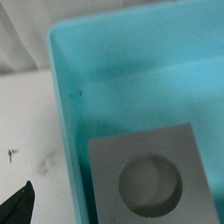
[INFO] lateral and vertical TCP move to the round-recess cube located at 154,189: right: 30 millimetres / down: 70 millimetres
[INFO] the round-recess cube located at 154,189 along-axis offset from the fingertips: 77 millimetres
